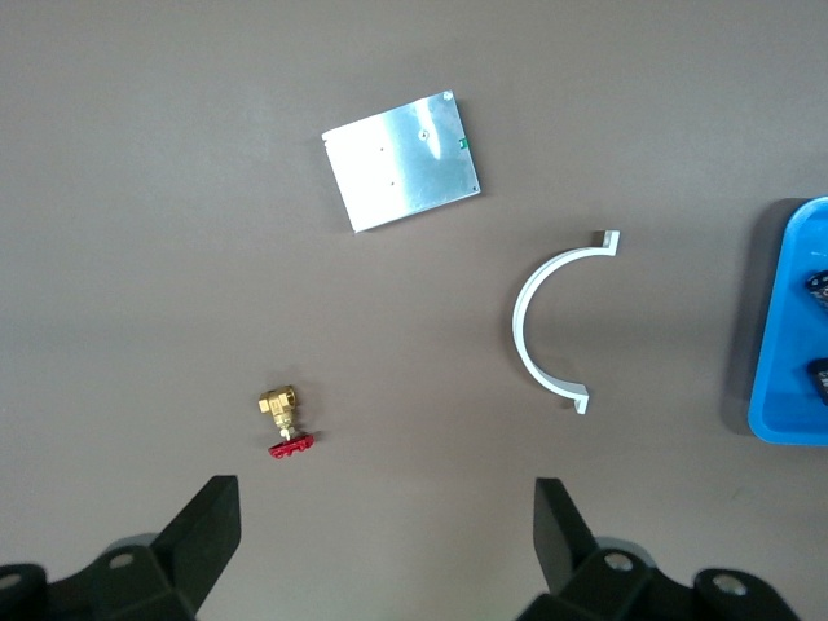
The remaining forward travel before the fingers are even with the silver plate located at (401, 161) is 13.1 inches.
To line up with the white curved bracket, the gripper must shift right.
The white curved bracket lies ahead of the gripper tips, along the gripper axis, by 14.9 inches.
